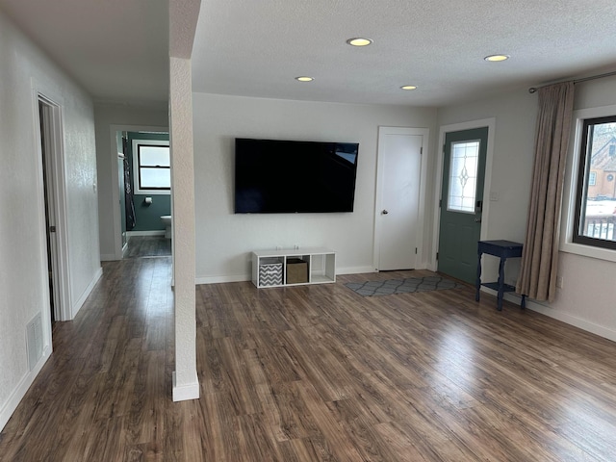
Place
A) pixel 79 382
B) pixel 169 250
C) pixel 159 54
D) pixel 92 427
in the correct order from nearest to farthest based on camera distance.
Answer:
pixel 92 427 → pixel 79 382 → pixel 159 54 → pixel 169 250

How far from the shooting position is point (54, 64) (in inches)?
146

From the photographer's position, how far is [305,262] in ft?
18.6

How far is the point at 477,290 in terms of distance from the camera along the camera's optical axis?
16.0 ft

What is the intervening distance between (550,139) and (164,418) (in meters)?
4.19

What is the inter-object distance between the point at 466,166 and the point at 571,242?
5.93ft

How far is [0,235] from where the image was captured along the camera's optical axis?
2.39 meters

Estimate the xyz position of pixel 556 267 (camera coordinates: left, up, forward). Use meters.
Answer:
(-2.48, -0.36, 4.20)

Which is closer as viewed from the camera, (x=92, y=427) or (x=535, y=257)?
(x=92, y=427)

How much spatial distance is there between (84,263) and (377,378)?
3583mm

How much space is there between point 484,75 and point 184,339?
11.7ft

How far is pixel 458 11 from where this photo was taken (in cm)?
250

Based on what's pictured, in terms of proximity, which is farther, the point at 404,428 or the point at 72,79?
the point at 72,79

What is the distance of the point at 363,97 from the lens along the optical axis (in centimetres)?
537

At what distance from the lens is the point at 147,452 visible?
2168 mm

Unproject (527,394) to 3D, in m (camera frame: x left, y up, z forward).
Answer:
(-1.48, -1.10, 2.83)

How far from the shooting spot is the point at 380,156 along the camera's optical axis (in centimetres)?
607

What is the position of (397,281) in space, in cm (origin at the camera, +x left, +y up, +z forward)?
(-121, -69, 573)

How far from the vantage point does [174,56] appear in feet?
7.80

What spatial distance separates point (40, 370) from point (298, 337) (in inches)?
77.6

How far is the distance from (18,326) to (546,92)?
493cm

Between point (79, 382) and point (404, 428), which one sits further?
point (79, 382)

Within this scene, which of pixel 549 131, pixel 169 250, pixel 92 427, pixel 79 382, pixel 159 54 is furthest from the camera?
pixel 169 250
